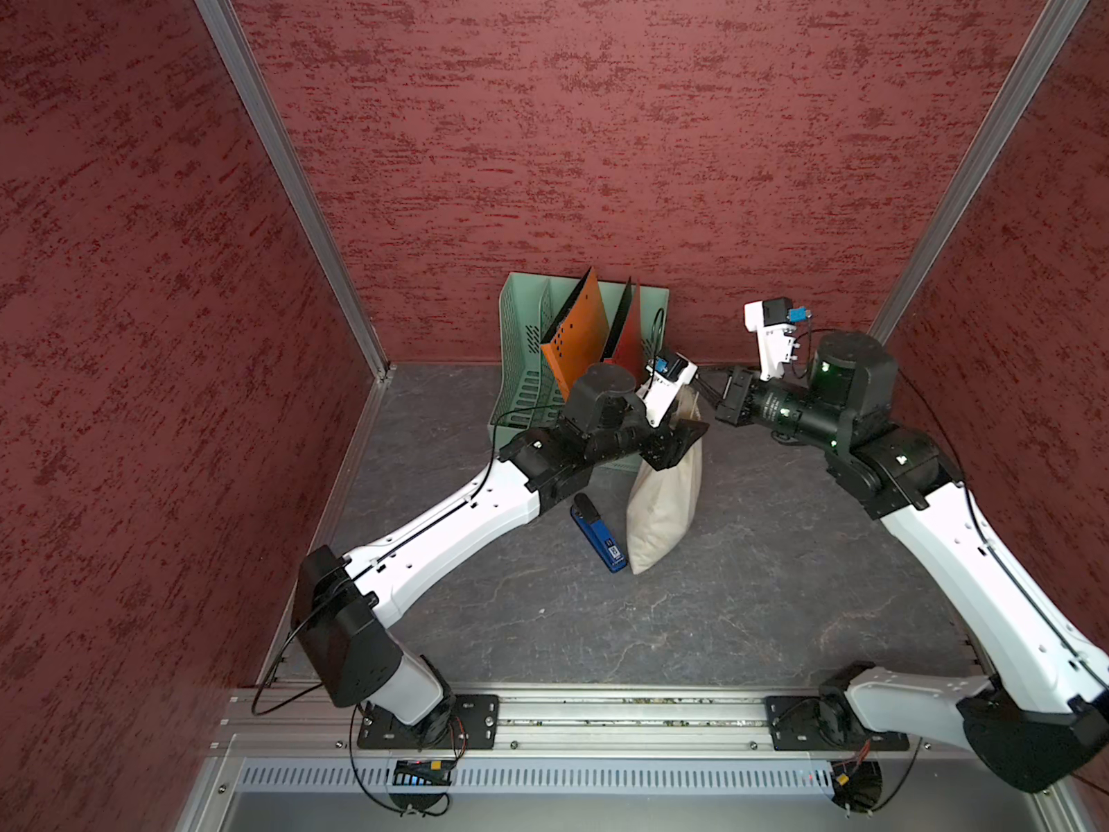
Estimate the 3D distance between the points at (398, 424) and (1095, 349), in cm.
121.8
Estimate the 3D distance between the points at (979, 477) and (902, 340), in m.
0.351
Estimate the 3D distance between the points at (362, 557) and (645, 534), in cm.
49.5
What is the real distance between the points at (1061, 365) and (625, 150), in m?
0.749
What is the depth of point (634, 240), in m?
1.001
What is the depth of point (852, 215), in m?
0.963
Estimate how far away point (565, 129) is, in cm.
84.1
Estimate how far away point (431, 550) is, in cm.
45.5
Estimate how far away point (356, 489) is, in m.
1.024
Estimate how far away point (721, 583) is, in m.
0.898
